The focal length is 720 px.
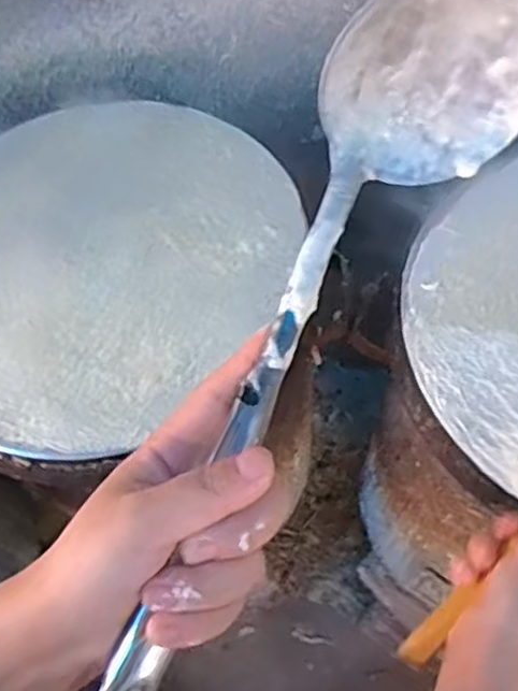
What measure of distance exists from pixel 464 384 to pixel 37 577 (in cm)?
39.0

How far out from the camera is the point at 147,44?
2.685ft

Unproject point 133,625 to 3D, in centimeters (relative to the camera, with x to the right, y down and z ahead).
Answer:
(-4.9, 10.9, 27.8)

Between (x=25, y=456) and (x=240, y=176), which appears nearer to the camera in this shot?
(x=25, y=456)

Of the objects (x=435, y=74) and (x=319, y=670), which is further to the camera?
(x=319, y=670)

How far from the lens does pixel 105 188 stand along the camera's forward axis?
669 mm

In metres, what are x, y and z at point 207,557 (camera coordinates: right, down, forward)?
(-0.019, 0.081, 0.274)

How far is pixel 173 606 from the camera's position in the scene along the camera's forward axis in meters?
0.27

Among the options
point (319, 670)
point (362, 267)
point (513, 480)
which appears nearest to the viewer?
point (513, 480)

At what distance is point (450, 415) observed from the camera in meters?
0.57

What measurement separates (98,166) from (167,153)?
6.7cm

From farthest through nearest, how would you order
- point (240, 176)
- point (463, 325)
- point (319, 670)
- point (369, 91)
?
point (319, 670)
point (240, 176)
point (463, 325)
point (369, 91)

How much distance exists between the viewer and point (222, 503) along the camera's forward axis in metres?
0.27

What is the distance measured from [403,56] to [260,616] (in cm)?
121.4

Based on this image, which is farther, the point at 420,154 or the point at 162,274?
the point at 162,274

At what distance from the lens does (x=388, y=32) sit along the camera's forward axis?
0.984 ft

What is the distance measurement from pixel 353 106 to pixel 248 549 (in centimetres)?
19.2

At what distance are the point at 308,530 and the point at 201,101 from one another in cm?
85.3

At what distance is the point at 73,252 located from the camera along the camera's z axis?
63.3 cm

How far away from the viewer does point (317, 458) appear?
1448 millimetres

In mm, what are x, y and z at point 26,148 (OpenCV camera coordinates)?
(-233, -197, 718)

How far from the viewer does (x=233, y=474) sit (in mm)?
272

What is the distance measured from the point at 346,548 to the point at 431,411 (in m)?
0.88
